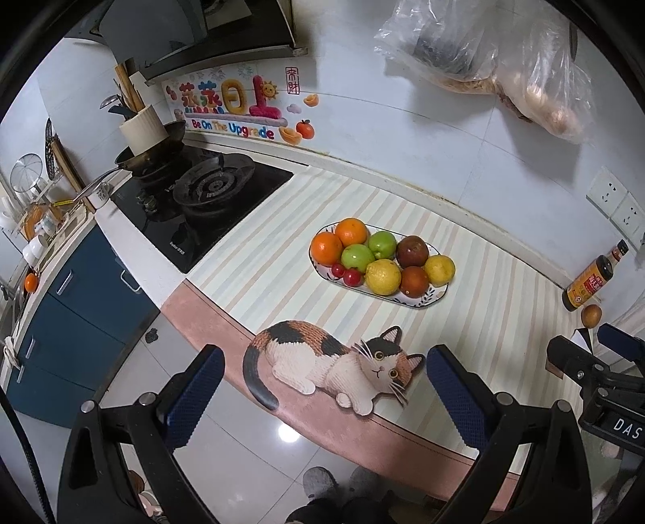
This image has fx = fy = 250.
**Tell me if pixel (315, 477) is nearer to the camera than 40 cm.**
no

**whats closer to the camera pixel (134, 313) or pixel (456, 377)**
pixel (456, 377)

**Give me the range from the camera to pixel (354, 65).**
38.2 cm

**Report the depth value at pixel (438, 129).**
40.8 cm

